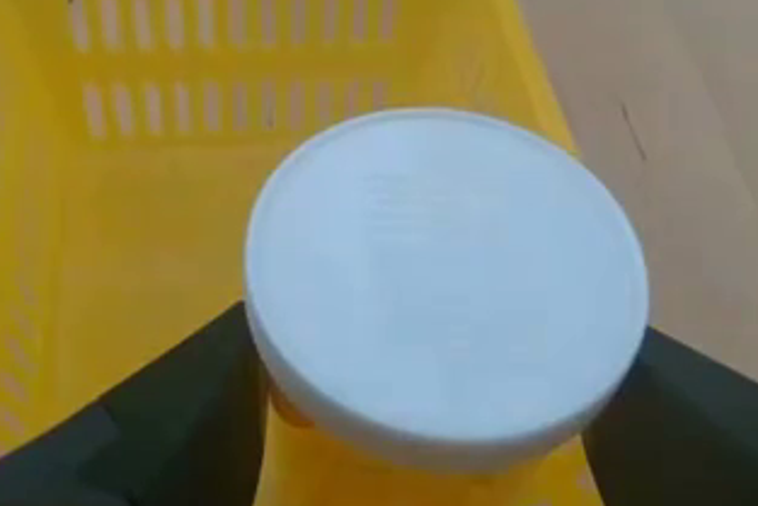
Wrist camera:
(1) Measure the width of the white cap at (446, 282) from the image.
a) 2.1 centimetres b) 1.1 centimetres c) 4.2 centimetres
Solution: c) 4.2 centimetres
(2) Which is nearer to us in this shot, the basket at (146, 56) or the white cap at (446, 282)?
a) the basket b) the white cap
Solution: b) the white cap
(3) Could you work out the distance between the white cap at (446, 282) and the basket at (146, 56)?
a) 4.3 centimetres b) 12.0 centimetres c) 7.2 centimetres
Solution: b) 12.0 centimetres
